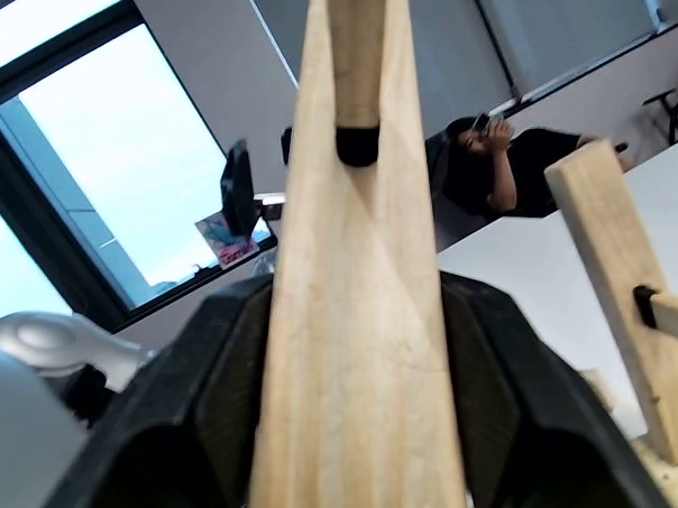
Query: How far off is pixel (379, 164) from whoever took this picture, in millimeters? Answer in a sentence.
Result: Pixel (379, 164) has a depth from the camera of 94 mm.
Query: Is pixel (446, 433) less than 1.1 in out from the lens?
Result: no
